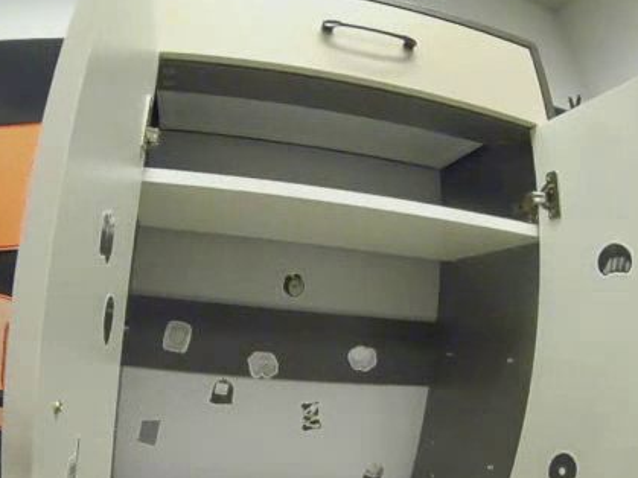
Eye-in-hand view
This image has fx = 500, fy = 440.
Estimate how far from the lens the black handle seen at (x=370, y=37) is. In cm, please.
33.1

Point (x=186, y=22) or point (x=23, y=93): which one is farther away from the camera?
point (x=23, y=93)

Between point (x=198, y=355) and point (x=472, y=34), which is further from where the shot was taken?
point (x=198, y=355)

